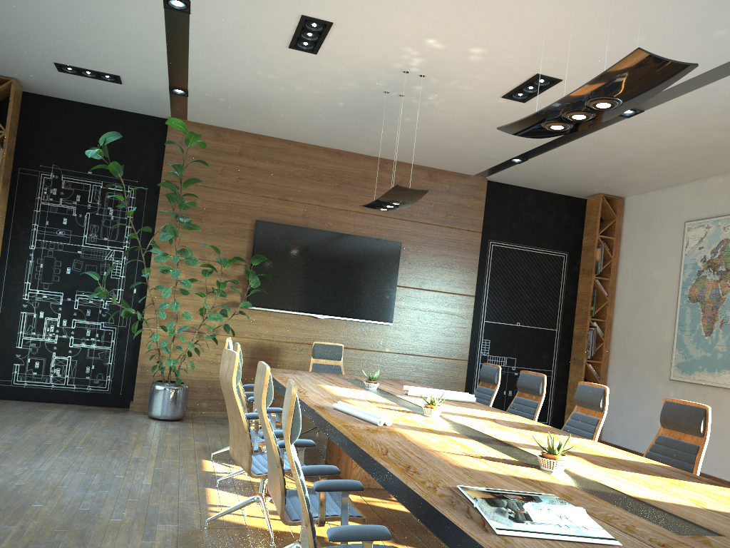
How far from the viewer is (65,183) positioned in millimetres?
7753

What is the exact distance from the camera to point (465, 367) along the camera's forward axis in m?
9.12

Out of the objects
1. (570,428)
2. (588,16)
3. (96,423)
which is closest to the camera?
(588,16)

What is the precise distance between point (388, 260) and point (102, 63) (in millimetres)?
4202

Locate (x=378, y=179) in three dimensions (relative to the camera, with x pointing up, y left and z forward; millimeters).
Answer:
(1715, -193, 8762)

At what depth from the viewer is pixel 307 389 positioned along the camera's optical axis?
17.0 feet

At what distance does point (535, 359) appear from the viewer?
955 cm

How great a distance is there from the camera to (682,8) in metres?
4.21

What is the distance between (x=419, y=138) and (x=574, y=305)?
3874mm

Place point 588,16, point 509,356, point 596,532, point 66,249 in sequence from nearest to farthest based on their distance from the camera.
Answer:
point 596,532 → point 588,16 → point 66,249 → point 509,356

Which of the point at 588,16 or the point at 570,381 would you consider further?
the point at 570,381

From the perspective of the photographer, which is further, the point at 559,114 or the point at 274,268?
the point at 274,268

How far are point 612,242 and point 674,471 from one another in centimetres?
667

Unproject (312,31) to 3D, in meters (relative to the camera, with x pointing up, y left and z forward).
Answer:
(2.22, 0.43, 5.17)

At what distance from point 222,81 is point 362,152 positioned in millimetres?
2528

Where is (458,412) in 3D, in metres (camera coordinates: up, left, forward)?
(-0.84, -0.72, 4.85)

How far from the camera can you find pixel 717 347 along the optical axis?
748cm

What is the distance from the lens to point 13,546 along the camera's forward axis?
3.34 m

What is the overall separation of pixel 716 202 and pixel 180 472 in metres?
6.92

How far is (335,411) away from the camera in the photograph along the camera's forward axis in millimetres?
4124

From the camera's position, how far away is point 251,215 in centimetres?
827

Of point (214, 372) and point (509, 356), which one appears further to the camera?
point (509, 356)

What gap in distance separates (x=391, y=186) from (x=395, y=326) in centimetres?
195
